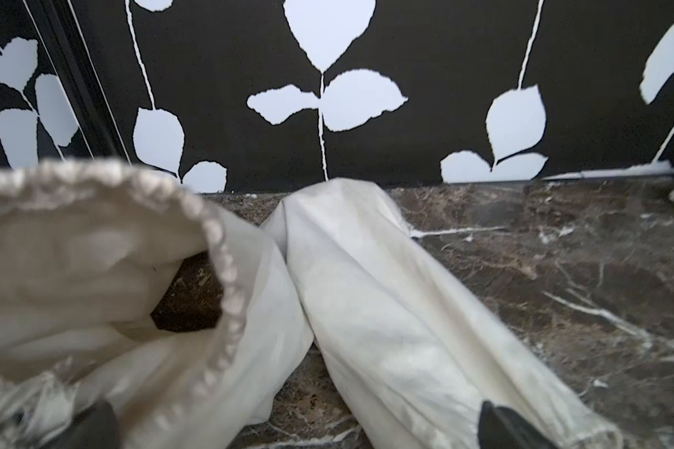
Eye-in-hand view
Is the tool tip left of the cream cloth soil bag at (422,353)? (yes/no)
Yes.
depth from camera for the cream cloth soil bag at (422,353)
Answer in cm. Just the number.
23.6
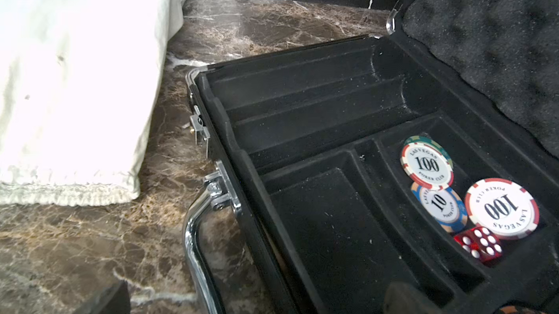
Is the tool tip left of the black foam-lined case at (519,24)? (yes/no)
Yes.
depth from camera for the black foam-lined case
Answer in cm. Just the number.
19.5
